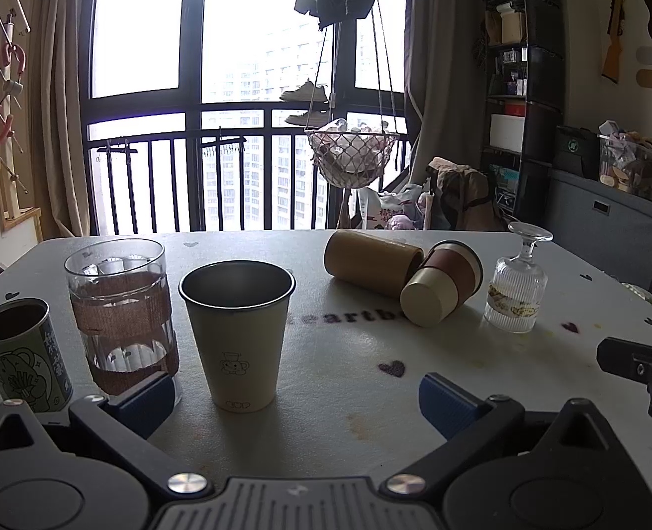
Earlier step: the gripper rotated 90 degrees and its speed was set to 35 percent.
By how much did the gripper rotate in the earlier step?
90 degrees
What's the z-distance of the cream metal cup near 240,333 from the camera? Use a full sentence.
In this image, the depth of the cream metal cup near 240,333 is roughly 9.1 inches.
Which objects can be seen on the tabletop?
There are an upright paper cup, a clear glass with a brown band, a green patterned cup, two cups lying on their sides, and an upside-down stemmed glass.
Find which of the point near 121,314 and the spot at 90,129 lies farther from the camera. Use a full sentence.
Of the point near 121,314 and the spot at 90,129, the more distant from the viewpoint is the spot at 90,129.
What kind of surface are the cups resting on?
They are resting on a pale tabletop decorated with small dark hearts and lettering.
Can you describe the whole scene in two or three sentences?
A black gripper faces a pale table holding several cups and glasses, two of the cups lying on their sides. Behind the table, a large dark-framed window looks out on a tall building, with a mesh basket hanging in front of it. Curtains, shelves and a grey cabinet fill the sides of the room.
